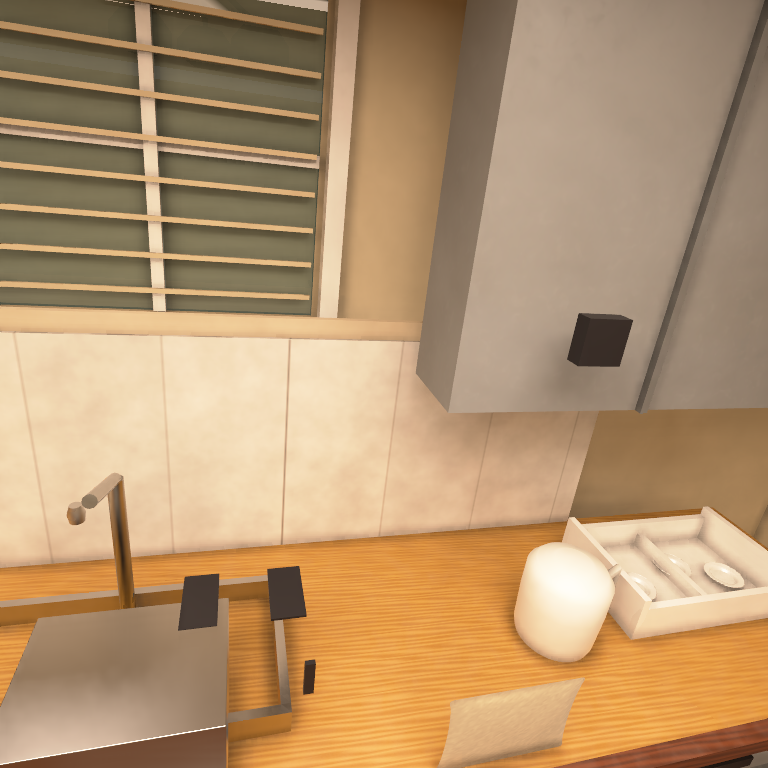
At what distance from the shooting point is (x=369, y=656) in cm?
122.2

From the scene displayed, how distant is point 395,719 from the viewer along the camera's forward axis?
108.8 cm

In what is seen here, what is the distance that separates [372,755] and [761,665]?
1025 mm

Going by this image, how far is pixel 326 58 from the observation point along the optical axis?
4.165 feet

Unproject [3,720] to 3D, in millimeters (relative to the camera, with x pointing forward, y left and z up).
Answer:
(794, 580, -513)

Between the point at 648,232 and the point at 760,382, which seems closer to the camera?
the point at 648,232

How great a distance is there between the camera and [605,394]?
49.43 inches

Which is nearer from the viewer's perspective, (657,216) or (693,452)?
(657,216)

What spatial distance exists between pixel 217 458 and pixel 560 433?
1035 mm

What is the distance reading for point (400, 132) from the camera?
137.8 centimetres

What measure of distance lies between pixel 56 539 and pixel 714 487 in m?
2.46

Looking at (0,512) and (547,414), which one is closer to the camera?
(0,512)

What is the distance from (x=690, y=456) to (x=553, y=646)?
1287 mm

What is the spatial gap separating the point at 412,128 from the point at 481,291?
0.59 m

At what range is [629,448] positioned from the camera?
6.694 feet

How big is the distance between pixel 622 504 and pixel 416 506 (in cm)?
104.4

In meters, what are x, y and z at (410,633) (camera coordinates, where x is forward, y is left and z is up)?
(1.296, -0.066, -0.621)

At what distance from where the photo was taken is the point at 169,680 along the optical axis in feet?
2.89

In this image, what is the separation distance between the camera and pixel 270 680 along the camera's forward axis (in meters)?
1.14

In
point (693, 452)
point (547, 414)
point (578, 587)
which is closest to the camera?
point (578, 587)

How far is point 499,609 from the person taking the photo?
1.40 metres

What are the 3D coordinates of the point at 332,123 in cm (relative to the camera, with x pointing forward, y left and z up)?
(128.3, 12.7, 64.2)

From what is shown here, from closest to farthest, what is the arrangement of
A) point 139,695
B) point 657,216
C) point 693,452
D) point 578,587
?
point 139,695 < point 657,216 < point 578,587 < point 693,452
